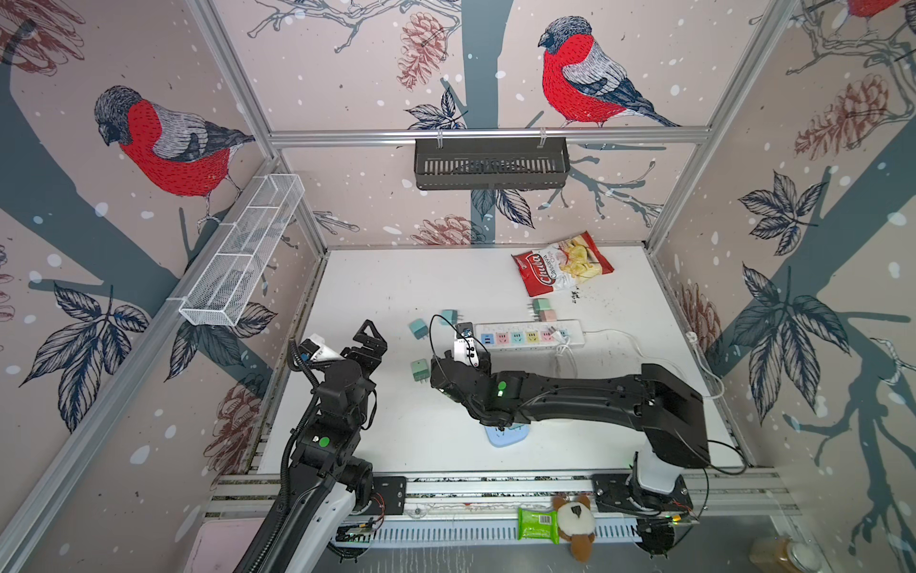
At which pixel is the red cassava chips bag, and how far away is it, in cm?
(565, 263), 110.5 cm
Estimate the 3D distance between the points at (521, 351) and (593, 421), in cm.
46.9
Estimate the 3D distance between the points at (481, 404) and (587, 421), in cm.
17.4
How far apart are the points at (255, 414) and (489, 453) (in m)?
0.619
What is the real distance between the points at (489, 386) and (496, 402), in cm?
4.9
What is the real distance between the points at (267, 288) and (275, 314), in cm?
8.4
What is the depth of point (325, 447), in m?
0.539
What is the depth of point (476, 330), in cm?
98.5
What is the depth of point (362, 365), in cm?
67.1
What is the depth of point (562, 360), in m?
0.926
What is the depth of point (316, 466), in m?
0.521
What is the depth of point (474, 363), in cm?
70.9
